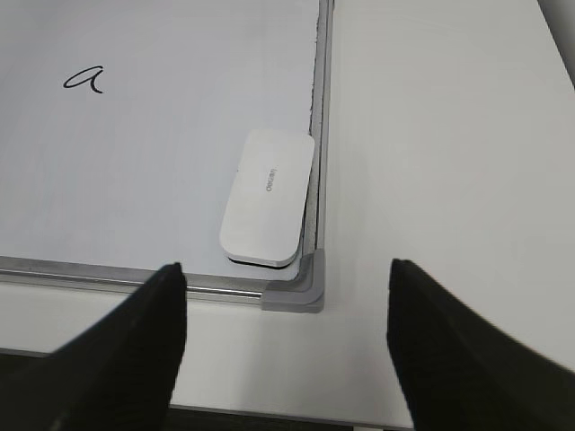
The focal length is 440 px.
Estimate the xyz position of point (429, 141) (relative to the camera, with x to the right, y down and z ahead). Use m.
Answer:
(0.135, -0.056, 0.429)

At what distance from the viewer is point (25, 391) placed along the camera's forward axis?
66 millimetres

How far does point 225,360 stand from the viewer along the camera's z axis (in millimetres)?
310

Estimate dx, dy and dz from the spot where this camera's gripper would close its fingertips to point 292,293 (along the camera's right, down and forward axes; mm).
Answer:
(3, 44, 205)

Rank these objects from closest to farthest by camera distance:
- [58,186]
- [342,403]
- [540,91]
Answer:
1. [342,403]
2. [58,186]
3. [540,91]

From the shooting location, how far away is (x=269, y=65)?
481 mm

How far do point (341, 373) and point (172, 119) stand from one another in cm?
28.0

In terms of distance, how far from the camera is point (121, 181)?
1.279 feet

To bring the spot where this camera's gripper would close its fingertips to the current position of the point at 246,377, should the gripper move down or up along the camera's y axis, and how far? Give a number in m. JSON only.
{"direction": "down", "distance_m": 0.097}

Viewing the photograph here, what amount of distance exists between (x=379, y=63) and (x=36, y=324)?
1.348ft

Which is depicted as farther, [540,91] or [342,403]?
[540,91]

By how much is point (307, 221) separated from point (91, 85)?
276 millimetres

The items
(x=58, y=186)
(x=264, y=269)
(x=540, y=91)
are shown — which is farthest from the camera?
(x=540, y=91)

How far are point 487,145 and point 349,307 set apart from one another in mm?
218

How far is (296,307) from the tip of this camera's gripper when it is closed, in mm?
210

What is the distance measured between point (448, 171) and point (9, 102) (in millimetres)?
433

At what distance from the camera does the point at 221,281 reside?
332 millimetres

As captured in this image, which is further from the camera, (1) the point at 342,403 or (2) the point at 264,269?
(2) the point at 264,269

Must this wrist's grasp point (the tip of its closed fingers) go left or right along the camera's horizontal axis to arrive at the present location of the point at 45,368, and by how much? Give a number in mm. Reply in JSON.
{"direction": "left", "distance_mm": 39}

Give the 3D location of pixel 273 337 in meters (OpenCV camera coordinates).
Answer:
(-0.012, 0.100, 0.320)

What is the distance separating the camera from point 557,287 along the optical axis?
1.134 feet

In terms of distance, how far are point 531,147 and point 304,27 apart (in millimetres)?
281

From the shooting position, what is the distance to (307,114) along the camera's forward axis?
0.436 m

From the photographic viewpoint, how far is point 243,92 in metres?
0.458

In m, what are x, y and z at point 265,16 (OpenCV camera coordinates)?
(-0.029, -0.220, 0.533)

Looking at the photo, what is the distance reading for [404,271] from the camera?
108 mm

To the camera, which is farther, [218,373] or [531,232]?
[531,232]
